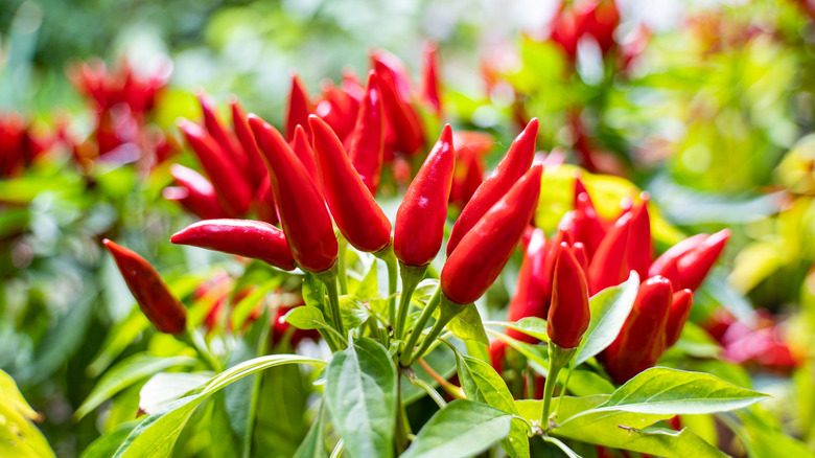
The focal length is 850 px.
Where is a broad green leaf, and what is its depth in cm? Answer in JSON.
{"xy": [678, 394], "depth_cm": 23.8}
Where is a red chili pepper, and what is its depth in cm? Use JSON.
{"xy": [297, 202], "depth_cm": 23.0}
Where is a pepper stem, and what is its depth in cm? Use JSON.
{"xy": [552, 378], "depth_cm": 24.7}
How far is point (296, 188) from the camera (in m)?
0.229
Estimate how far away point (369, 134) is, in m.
0.273
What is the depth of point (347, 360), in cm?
22.4
